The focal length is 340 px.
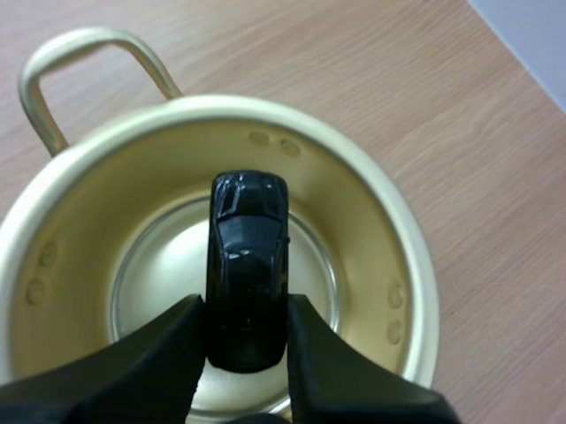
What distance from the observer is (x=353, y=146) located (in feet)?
0.468

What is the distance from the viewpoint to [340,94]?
0.791 ft

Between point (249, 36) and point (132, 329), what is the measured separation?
20.6 cm

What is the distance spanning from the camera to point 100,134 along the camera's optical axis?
0.411 feet

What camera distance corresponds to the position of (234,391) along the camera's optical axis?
179 mm

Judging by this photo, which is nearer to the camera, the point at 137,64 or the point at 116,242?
the point at 116,242

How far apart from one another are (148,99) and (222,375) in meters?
0.173

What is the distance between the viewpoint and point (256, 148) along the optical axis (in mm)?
156

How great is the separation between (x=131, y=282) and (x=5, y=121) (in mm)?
125

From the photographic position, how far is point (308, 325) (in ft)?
0.296

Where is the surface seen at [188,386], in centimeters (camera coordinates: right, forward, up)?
(-2.9, 10.3, -5.2)

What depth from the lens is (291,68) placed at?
0.241 meters

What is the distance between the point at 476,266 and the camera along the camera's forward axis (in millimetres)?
220

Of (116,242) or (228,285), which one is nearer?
(228,285)

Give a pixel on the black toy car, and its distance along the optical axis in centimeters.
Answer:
(248,252), 10.8 centimeters

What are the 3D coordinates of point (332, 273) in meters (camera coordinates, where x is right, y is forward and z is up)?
(0.027, 0.194, -0.033)

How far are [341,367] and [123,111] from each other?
0.209 meters

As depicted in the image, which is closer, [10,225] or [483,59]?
[10,225]
